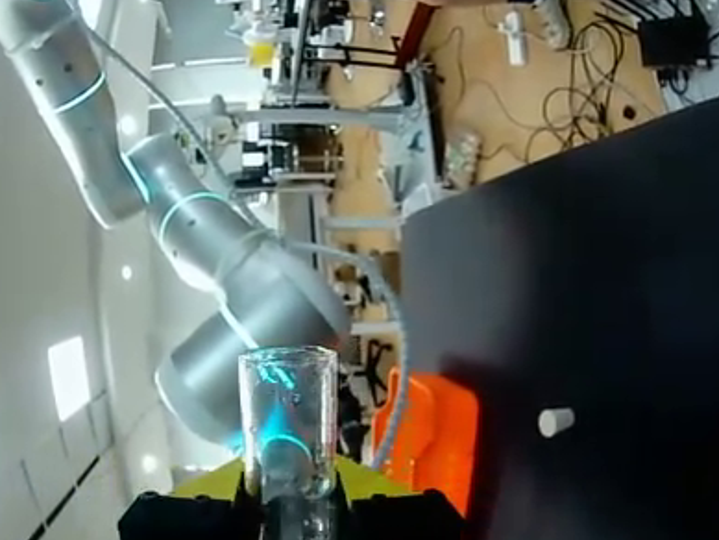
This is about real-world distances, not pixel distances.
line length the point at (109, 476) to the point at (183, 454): 2.10 metres
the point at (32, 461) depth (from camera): 1.67 metres
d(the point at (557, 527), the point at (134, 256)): 4.86 metres
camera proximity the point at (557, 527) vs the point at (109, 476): the point at (557, 527)
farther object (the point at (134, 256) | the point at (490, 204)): the point at (134, 256)
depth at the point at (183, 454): 4.82 metres
